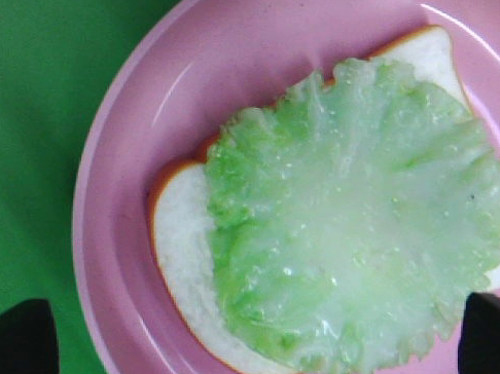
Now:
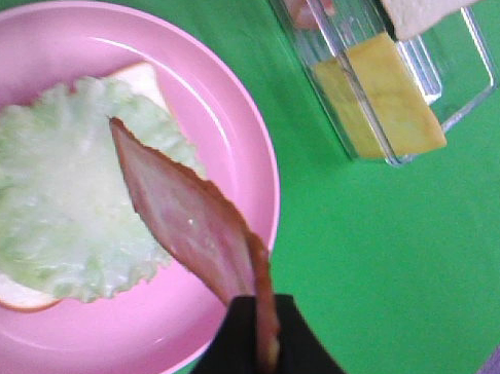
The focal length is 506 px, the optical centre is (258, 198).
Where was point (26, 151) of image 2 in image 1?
[267, 174]
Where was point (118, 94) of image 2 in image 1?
[394, 81]
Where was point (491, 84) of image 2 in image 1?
out of view
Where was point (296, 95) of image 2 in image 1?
out of view
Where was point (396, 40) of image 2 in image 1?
out of view
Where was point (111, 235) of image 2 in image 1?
[375, 292]
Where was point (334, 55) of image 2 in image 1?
out of view
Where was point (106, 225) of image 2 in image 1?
[368, 277]
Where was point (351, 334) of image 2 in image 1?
out of view
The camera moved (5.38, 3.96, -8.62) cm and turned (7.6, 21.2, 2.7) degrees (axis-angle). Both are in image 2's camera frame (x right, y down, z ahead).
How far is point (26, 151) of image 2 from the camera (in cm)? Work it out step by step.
In image 1: (267, 174)
Lens distortion: small
With the camera's turn undone = (267, 174) rotated by (-7.6, -21.2, -2.7) degrees = (72, 247)
Shift in y = 247 - 151 = 96 px
Pixels from centre = 247 - 198 = 49 px
Depth = (focal length * move down - pixels from centre * move ahead) / shift = (506 * 3.96 - 49 * (-8.62)) / 96 = (2003.76 - (-422.38)) / 96 = 2426.14 / 96 = 25.3 cm
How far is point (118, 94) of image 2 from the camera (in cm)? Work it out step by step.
In image 1: (394, 81)
Lens distortion: small
With the camera's turn undone = (394, 81) rotated by (-7.6, -21.2, -2.7) degrees = (199, 151)
Shift in x = 199 - 118 = 81 px
Pixels from centre = 199 - 258 = -59 px
Depth = (focal length * move right - pixels from centre * move ahead) / shift = (506 * 5.38 - (-59) * (-8.62)) / 81 = (2722.28 - 508.58) / 81 = 2213.7 / 81 = 27.3 cm
